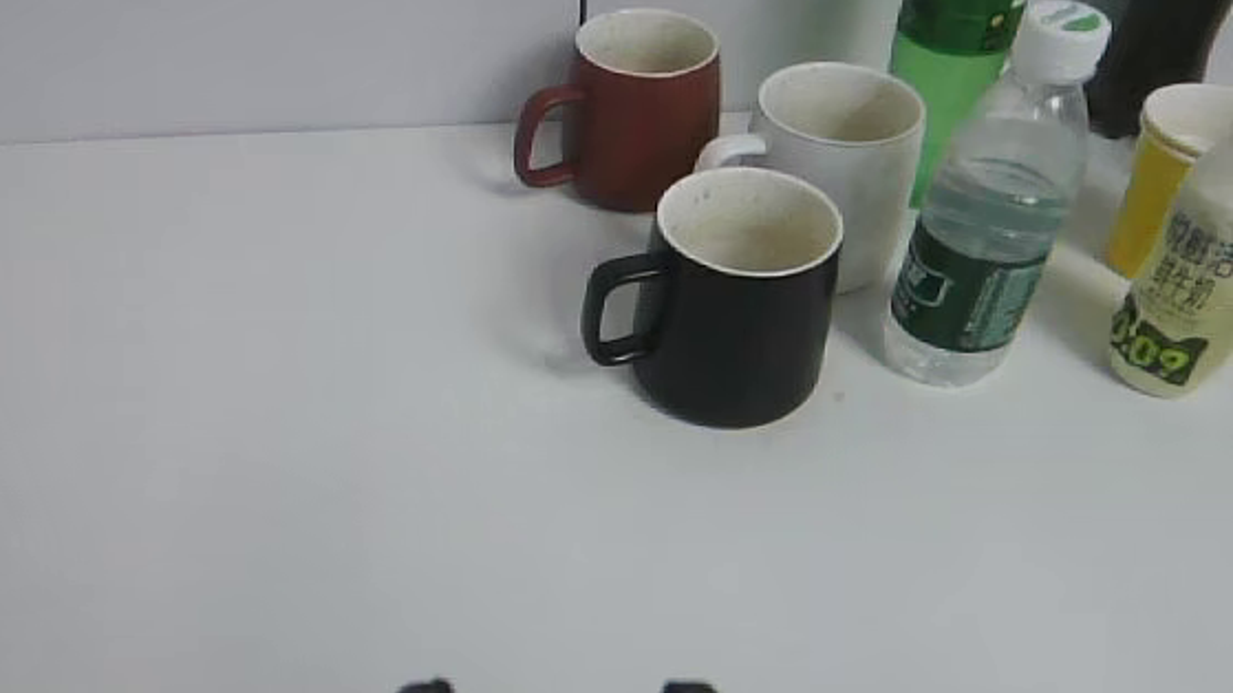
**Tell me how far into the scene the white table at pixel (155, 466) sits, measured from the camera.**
19.0 inches

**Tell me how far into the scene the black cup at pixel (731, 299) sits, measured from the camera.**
17.7 inches

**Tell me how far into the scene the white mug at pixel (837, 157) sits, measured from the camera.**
20.4 inches

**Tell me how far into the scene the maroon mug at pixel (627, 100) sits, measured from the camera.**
22.6 inches

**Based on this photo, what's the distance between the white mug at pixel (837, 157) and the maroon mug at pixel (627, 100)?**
4.7 inches

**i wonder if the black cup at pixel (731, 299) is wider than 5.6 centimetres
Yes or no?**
yes

